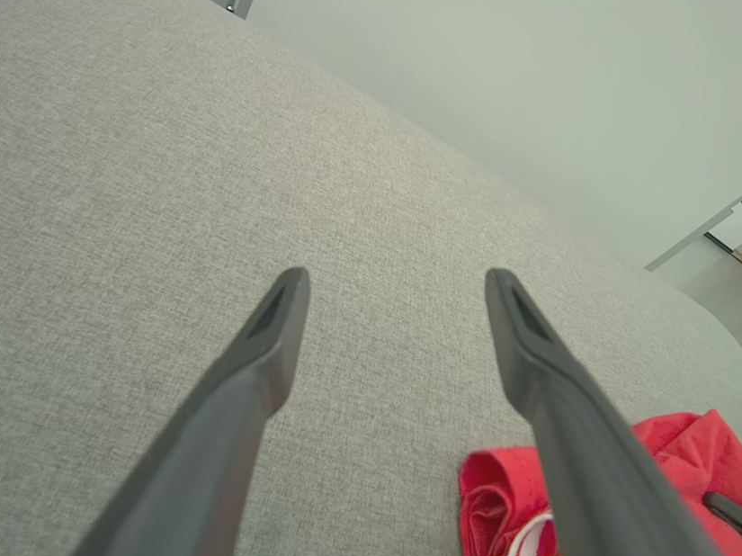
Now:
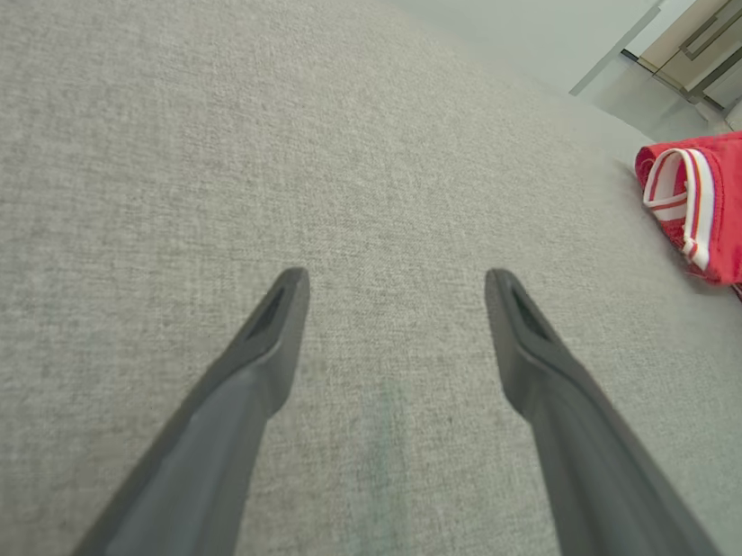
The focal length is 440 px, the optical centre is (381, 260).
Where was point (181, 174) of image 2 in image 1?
[404, 251]
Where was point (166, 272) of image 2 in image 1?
[397, 289]
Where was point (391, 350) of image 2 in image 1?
[489, 360]
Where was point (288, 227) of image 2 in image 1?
[446, 287]
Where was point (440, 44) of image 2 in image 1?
[537, 212]
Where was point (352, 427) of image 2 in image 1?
[466, 385]
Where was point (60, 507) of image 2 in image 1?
[357, 359]
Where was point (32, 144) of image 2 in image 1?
[352, 224]
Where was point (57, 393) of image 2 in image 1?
[359, 319]
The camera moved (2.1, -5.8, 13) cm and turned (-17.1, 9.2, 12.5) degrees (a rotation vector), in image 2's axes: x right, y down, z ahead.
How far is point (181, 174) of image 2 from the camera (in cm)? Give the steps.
Same point in image 1: (404, 251)
Lens distortion: small
With the camera's turn undone = (404, 251) rotated by (17.1, -9.2, -12.5) degrees = (315, 118)
Shift in x = 315 - 181 = 134 px
Pixels from centre = 315 - 381 = -66 px
Depth = (focal length * move right - pixels from centre * move ahead) / shift = (440 * 2.1 - (-66) * 13) / 134 = (924 - (-858)) / 134 = 1782 / 134 = 13.3 cm
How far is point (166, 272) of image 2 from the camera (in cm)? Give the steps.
Same point in image 1: (397, 289)
Lens distortion: small
With the camera's turn undone = (397, 289) rotated by (17.1, -9.2, -12.5) degrees = (317, 160)
Shift in x = 317 - 166 = 151 px
Pixels from centre = 317 - 381 = -64 px
Depth = (focal length * move right - pixels from centre * move ahead) / shift = (440 * 2.1 - (-64) * 13) / 151 = (924 - (-832)) / 151 = 1756 / 151 = 11.6 cm
